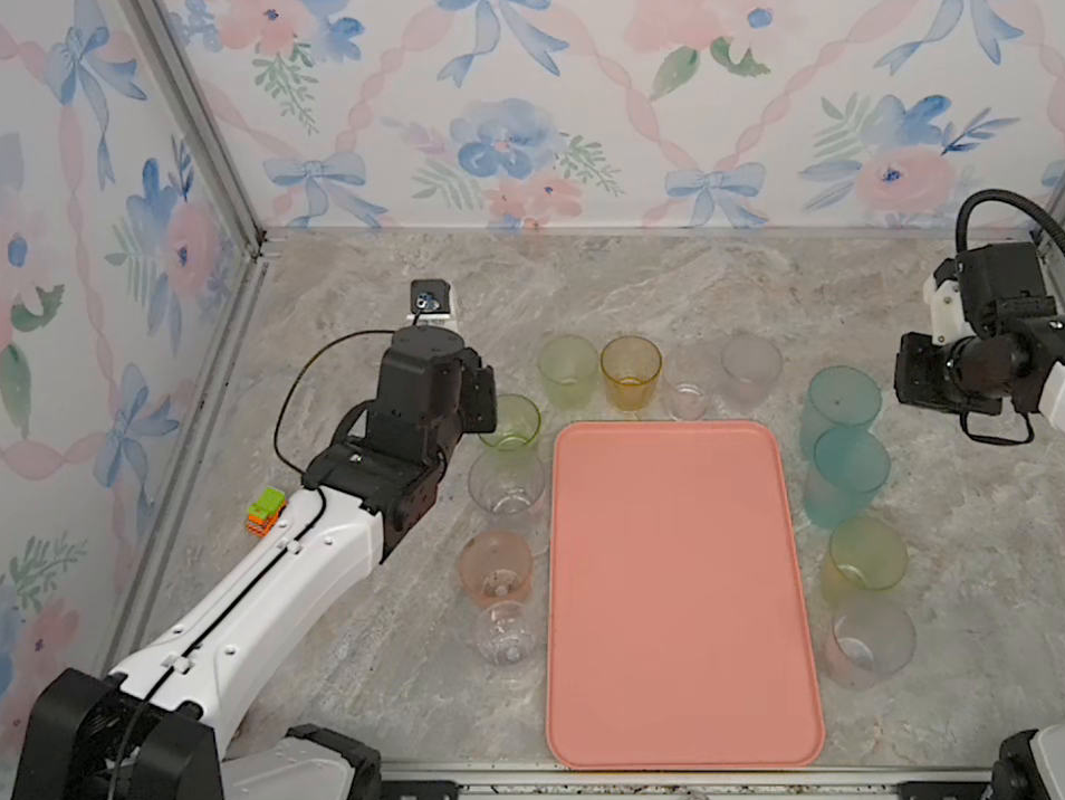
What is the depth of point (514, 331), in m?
1.14
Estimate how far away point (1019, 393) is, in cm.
63.8
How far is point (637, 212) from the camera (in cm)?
127.0
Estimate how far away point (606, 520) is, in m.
0.94
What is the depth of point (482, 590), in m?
0.90
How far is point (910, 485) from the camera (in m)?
0.99
